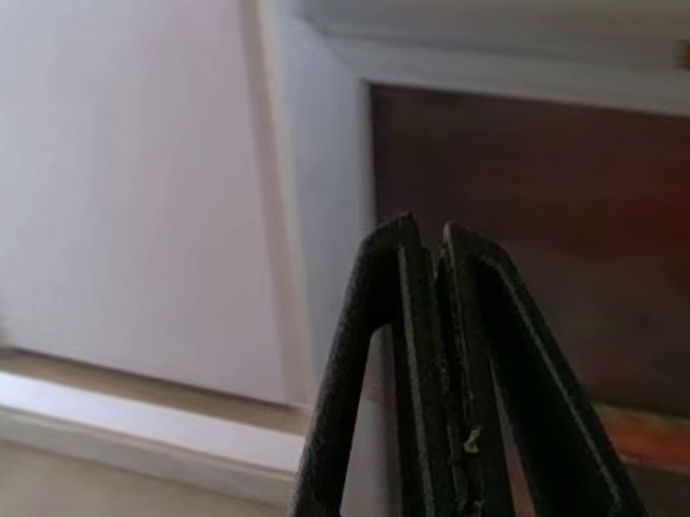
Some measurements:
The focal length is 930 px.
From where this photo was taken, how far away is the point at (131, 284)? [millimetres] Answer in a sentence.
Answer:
It's 1310 millimeters away.
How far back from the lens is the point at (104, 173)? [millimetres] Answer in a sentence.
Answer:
I'd estimate 1188 millimeters.
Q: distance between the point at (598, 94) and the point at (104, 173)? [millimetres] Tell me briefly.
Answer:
approx 702 millimeters
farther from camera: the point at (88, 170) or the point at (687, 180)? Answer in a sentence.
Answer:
The point at (88, 170) is more distant.
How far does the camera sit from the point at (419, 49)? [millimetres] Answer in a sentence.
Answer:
The point at (419, 49) sits about 707 millimeters away.
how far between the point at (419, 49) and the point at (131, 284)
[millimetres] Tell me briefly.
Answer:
Approximately 725 millimeters.
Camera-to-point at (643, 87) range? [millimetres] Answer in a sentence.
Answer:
I'd estimate 667 millimeters.
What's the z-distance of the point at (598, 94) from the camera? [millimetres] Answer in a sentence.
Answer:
That's 682 millimeters.
